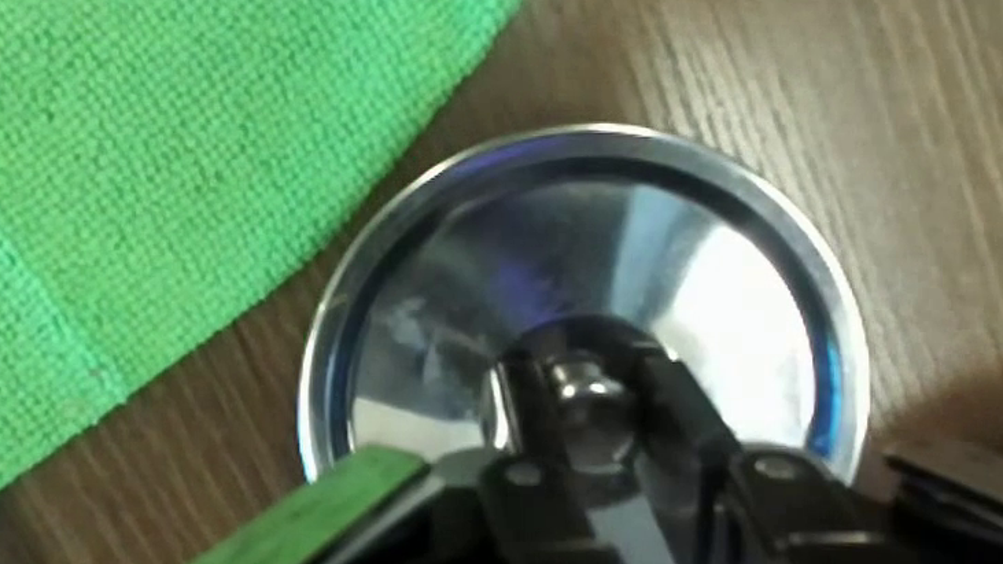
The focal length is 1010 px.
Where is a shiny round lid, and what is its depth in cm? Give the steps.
Location: (578, 220)
Edges: (322, 300), (853, 304)
Size in pixels = √((853 - 322)² + (304 - 300)²) = 531 px
True size ≈ 9.5 cm
Depth = focal length × true size / size in pixels = 1010 × 9.5 / 531 = 18.1 cm
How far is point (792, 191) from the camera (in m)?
0.188
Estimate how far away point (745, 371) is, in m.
0.182
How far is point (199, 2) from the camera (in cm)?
17.0
